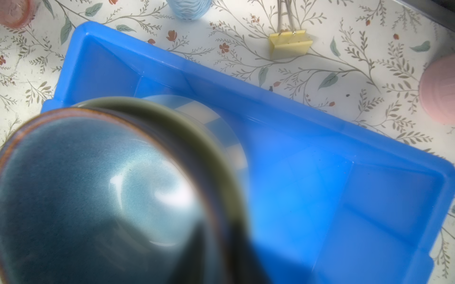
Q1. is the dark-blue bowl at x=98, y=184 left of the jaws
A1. yes

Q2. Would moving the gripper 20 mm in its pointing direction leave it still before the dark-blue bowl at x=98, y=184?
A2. yes

